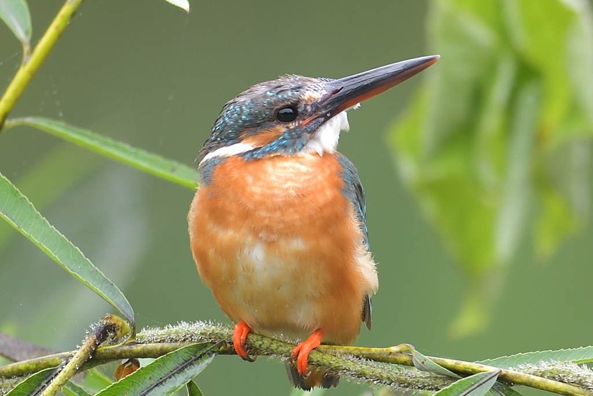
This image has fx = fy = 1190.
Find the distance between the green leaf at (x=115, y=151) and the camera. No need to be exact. Around 35 centimetres
